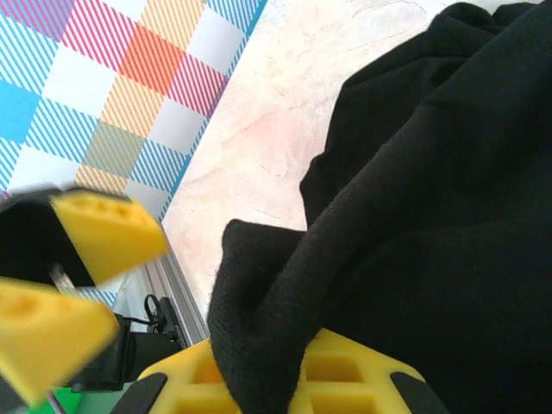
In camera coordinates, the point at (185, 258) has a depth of 53.9 centimeters.
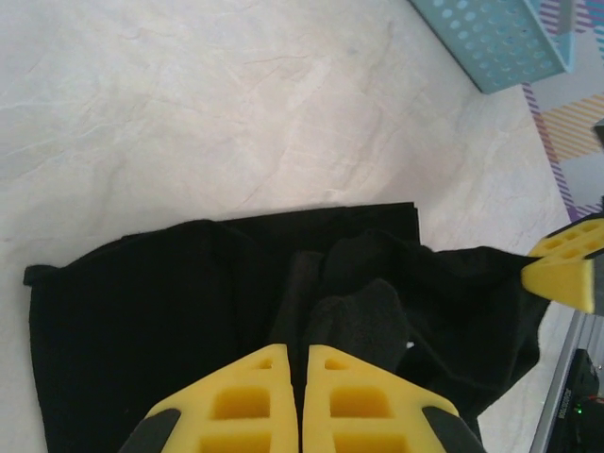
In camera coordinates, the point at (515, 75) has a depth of 39.2 centimeters.
